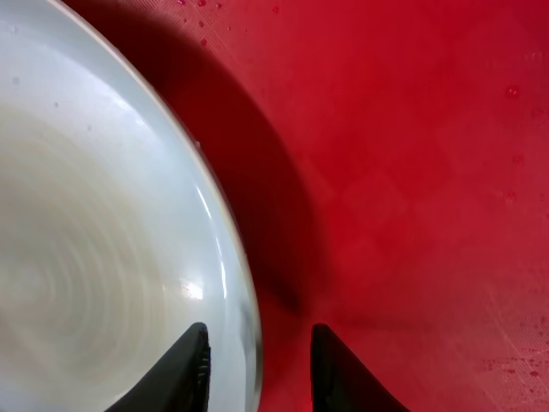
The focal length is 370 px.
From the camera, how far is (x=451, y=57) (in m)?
0.082

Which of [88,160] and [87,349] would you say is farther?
[87,349]

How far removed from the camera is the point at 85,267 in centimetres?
11.1

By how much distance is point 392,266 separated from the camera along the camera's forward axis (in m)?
0.099

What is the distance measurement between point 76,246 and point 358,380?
0.290 feet

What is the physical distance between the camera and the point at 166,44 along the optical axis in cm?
9.4

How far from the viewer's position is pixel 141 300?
0.109m

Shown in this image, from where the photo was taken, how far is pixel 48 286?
11.7 cm

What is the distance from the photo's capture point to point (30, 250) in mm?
114

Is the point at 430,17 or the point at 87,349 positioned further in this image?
the point at 87,349

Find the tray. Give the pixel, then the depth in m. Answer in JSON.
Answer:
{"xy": [446, 172], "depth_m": 0.089}

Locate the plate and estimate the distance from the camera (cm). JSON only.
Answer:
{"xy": [46, 229], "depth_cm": 11.0}

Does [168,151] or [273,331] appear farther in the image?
[273,331]

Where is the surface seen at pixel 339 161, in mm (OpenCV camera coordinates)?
(16, -11, 94)

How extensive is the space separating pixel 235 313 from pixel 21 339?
8.6 cm

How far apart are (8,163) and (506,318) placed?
0.472 feet

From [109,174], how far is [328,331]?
0.228 feet

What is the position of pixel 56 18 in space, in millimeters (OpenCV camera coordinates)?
(-56, -48, 92)

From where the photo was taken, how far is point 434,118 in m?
0.086
